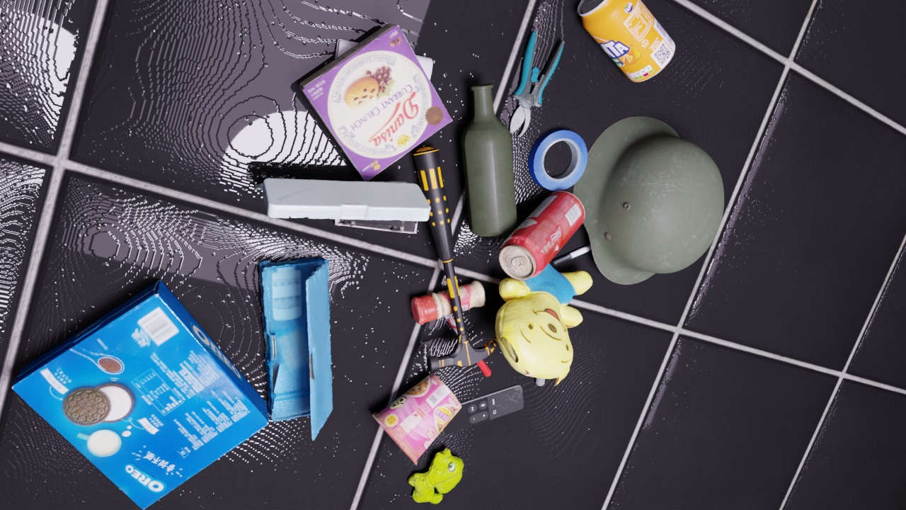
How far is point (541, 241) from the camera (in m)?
0.905
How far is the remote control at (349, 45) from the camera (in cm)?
85.0
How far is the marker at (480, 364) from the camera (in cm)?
101.6
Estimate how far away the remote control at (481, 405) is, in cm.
106.3
